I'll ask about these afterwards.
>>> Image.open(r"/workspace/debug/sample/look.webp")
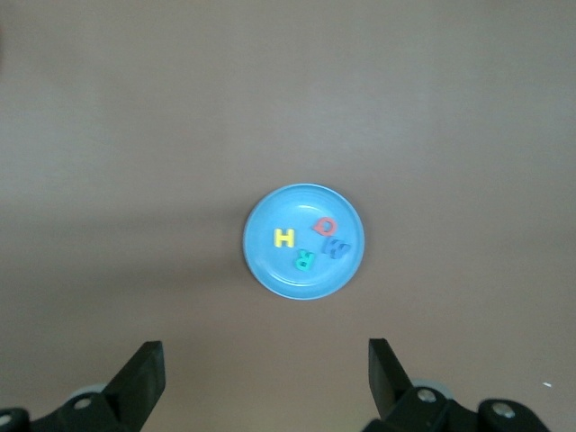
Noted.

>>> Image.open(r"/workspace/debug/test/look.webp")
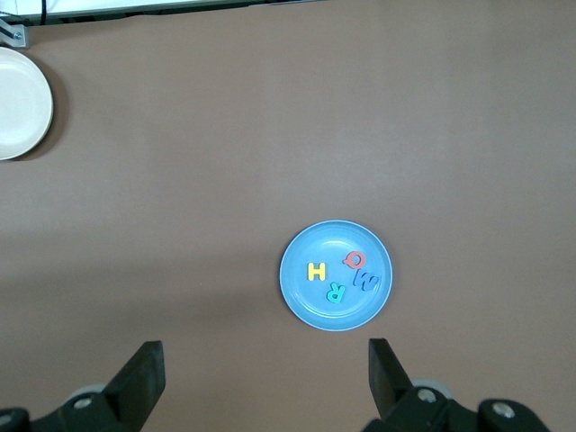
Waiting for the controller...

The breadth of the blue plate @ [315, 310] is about 0.20 meters.
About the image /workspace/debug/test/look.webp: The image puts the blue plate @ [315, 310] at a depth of 0.63 meters.
